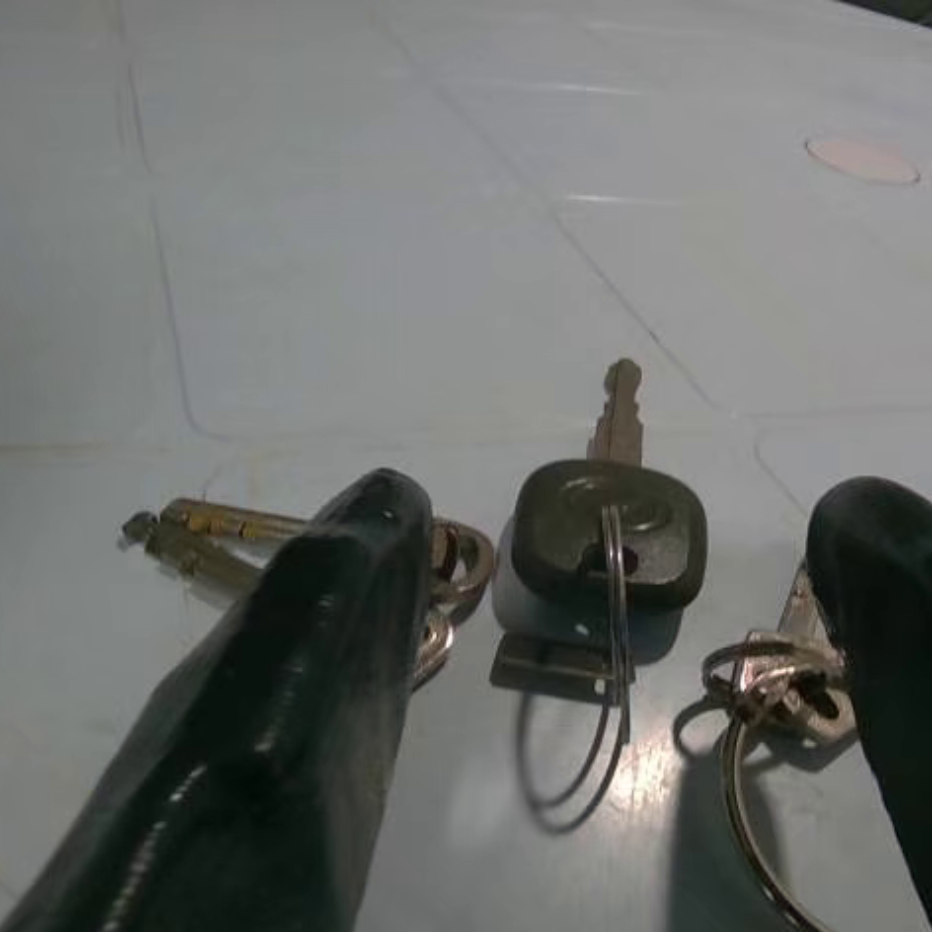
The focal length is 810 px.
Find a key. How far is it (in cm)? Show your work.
Position in the image: (565, 494)
Opposite edges: (530, 477), (688, 488)
Span in the image = √((688 - 530)² + (488 - 477)²) = 158 px
True span ≈ 2.7 cm
Distance = focal length × true span / span in the image = 810 × 2.7 / 158 = 13.8 cm
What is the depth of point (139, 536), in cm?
12.5
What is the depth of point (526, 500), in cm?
13.3
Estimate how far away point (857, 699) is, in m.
0.096
